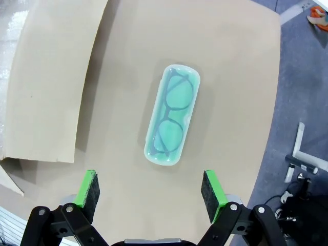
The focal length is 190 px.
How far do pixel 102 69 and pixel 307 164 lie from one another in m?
1.319

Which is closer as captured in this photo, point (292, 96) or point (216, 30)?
point (216, 30)

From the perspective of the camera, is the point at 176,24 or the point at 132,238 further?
the point at 132,238

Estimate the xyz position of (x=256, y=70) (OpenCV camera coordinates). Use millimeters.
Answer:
(173, -105, 308)

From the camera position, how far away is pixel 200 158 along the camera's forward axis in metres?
0.322

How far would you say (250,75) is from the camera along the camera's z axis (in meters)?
0.309

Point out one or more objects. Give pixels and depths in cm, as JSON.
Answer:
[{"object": "case", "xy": [171, 121], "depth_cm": 30.0}]

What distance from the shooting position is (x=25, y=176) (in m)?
0.320

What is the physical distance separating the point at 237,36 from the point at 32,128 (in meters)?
0.389

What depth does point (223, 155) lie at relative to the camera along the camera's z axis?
1.057 ft

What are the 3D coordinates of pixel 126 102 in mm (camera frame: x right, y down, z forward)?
(-65, -42, 310)

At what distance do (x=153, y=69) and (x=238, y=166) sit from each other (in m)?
0.235

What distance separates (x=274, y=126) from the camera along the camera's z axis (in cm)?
121.0

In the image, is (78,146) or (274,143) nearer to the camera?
(78,146)

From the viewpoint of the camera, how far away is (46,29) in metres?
0.219

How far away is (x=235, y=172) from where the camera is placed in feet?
1.070

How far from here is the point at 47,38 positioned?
0.223m

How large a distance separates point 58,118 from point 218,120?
26.7 cm
